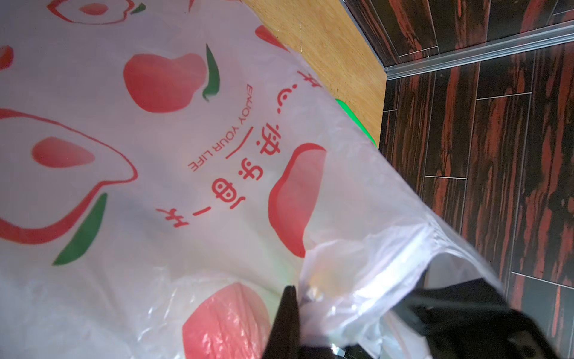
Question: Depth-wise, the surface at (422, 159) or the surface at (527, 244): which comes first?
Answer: surface at (527, 244)

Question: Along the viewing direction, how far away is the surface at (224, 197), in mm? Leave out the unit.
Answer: 182

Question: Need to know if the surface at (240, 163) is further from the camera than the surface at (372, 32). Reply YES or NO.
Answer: NO

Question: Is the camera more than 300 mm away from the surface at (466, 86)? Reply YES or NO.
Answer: YES

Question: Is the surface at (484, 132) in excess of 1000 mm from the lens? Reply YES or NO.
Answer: NO

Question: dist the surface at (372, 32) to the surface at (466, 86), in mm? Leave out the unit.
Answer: 337

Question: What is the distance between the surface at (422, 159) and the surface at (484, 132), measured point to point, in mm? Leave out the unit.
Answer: 168

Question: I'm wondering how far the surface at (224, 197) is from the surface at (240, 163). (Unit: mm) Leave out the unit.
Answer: 32

